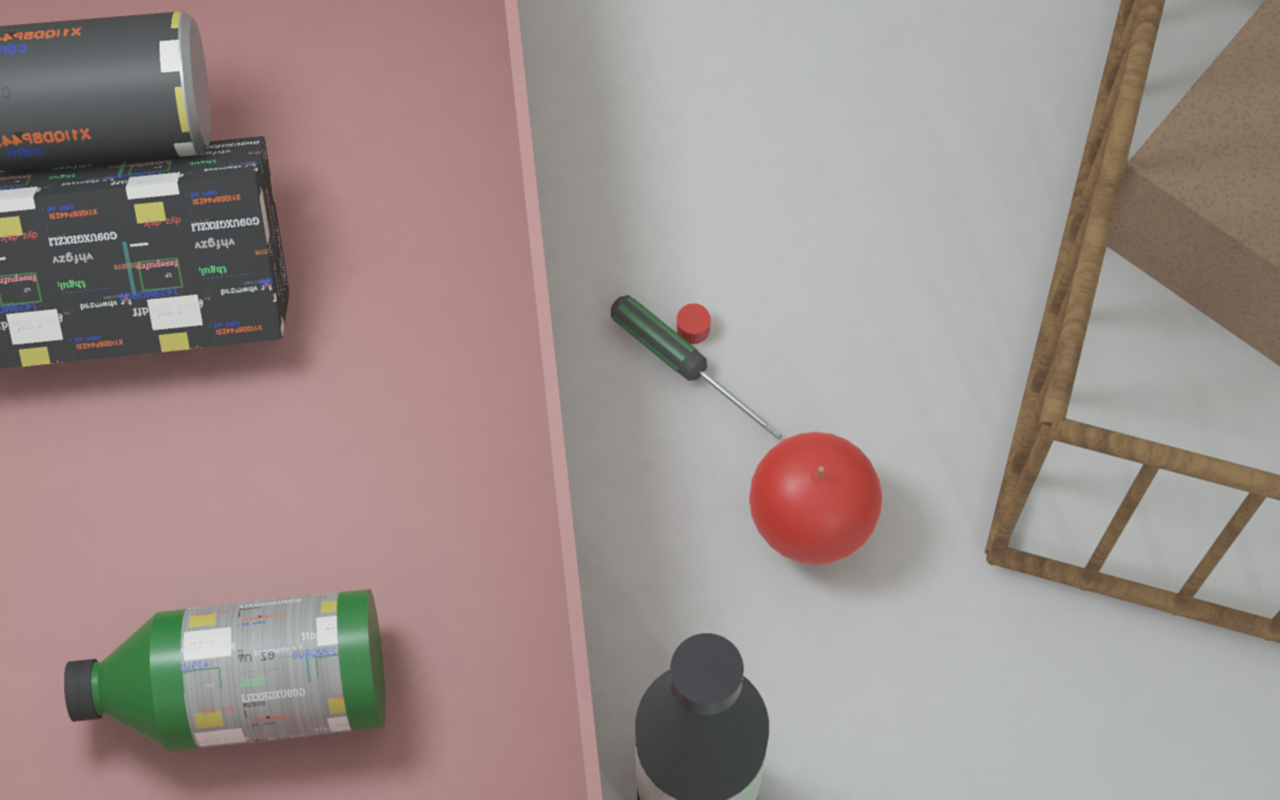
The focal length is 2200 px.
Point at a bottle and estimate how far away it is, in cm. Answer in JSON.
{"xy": [701, 727], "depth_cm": 92.2}
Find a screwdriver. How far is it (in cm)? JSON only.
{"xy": [673, 350], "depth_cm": 118.4}
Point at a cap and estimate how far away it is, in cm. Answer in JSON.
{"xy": [693, 323], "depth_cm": 119.4}
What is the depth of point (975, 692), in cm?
112.7
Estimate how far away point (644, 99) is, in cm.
126.4
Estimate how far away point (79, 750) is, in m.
1.11
